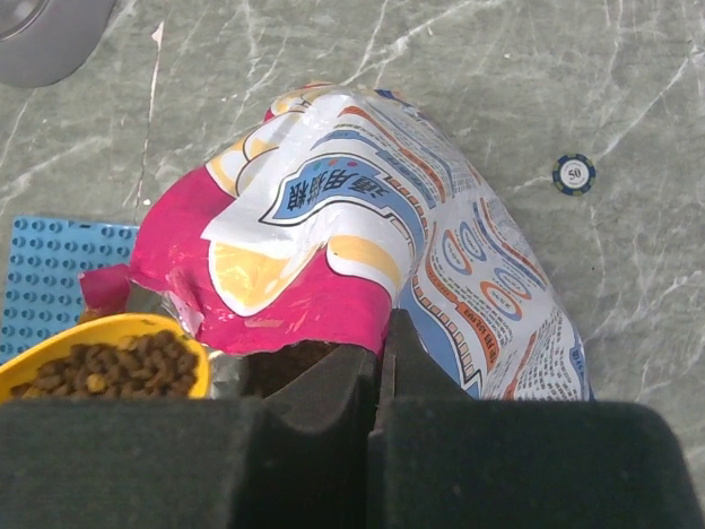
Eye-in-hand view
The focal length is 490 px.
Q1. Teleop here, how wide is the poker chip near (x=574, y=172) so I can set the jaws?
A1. 1.5 inches or so.

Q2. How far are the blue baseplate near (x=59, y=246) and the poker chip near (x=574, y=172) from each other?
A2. approx 18.9 inches

